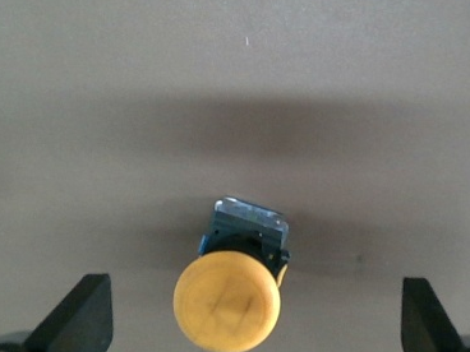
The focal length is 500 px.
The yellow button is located 0.020 m from the end effector's fingertips.
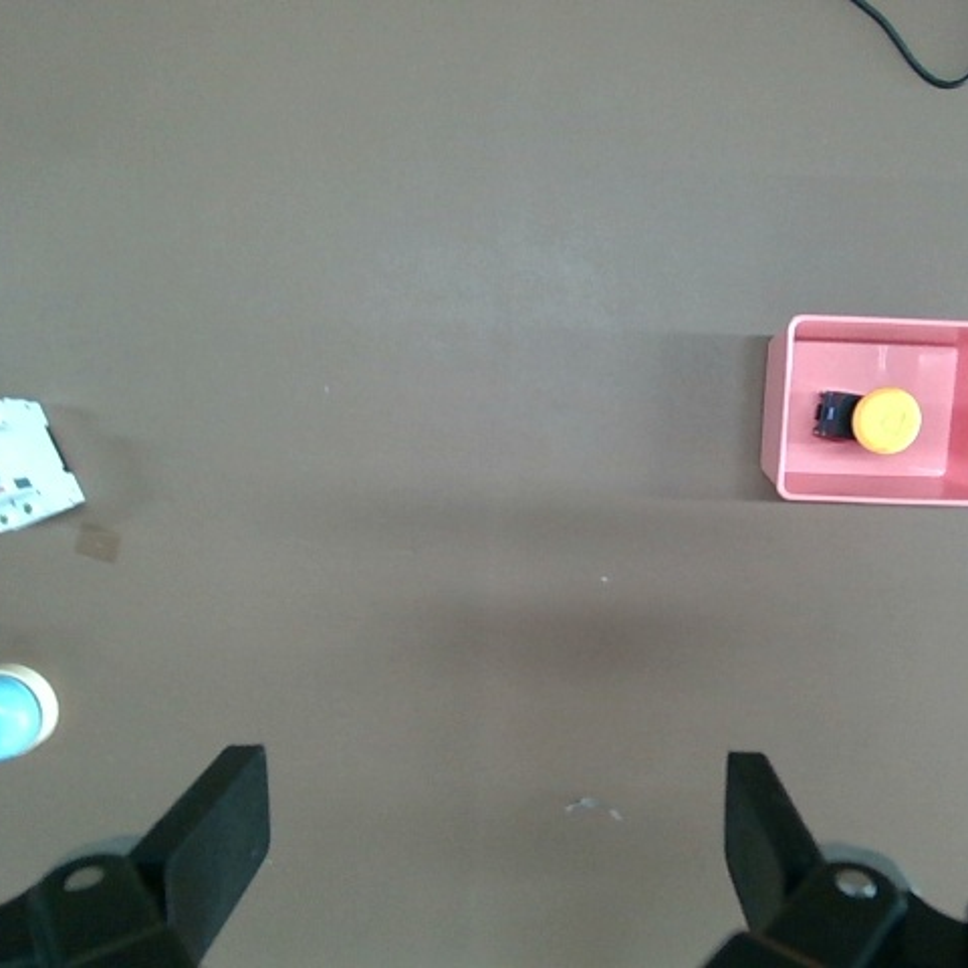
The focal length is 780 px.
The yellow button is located 0.363 m from the end effector's fingertips.
